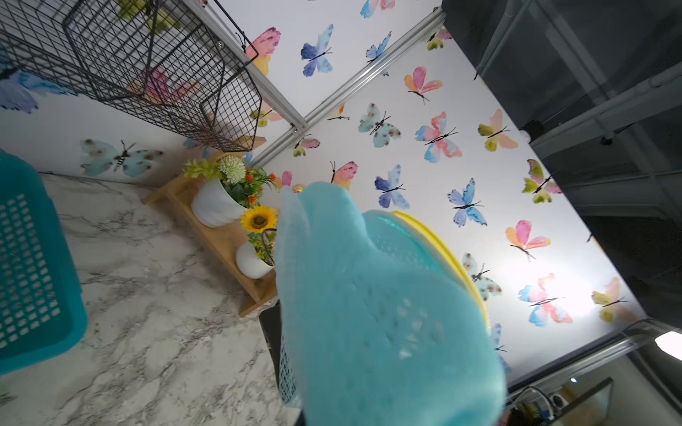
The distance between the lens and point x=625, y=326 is 67.2 cm.
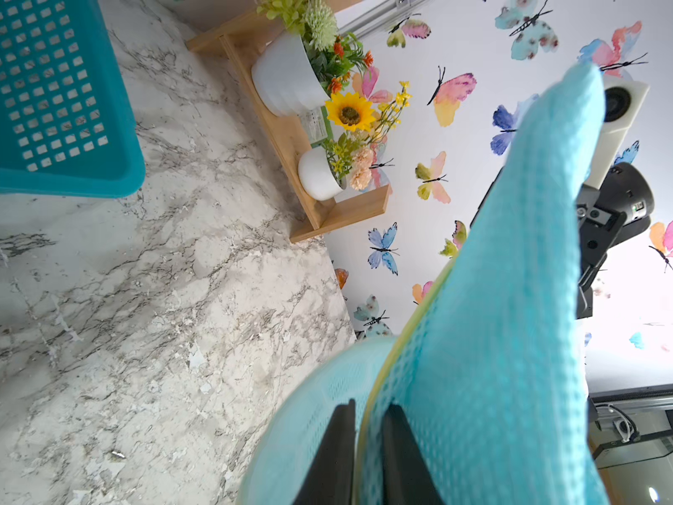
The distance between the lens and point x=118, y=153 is 25.9 cm.
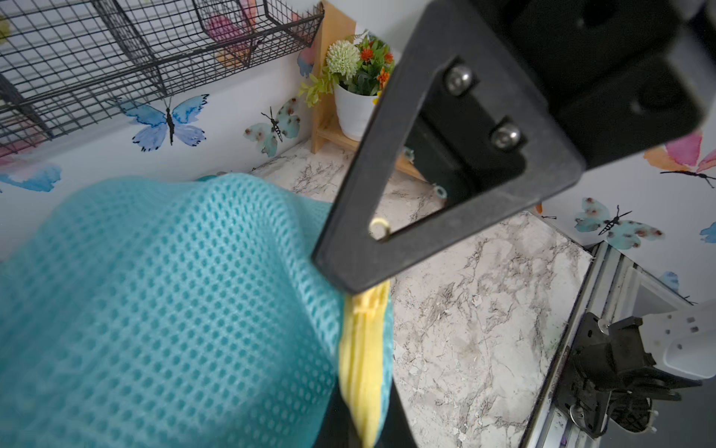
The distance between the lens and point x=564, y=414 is 41.3 cm.
